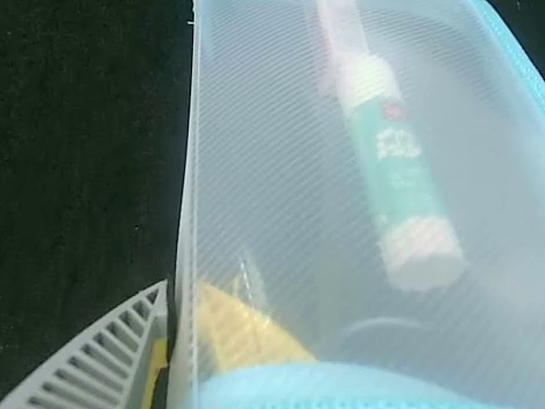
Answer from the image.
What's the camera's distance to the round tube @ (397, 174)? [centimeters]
~22.4cm
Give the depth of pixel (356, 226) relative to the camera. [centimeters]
~20.9cm
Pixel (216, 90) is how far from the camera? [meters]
~0.225m
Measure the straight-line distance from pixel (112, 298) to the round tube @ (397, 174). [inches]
~5.0in
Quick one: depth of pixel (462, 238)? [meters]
~0.215m
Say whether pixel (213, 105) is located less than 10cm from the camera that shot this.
nope
